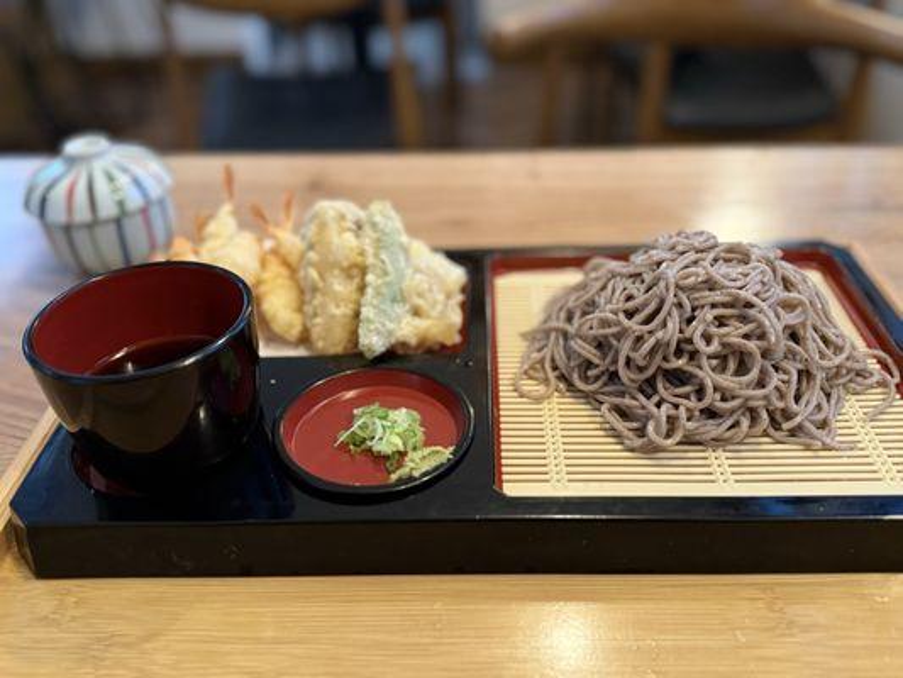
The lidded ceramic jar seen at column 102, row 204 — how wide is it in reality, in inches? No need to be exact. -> 3 inches
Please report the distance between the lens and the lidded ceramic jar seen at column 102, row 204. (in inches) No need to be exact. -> 27 inches
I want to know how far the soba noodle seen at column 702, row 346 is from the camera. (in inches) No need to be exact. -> 22 inches
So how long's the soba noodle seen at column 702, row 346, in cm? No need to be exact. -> 16 centimetres
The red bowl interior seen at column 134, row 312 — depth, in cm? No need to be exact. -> 58 centimetres
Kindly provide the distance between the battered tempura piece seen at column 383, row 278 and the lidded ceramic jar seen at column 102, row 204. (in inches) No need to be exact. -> 7 inches
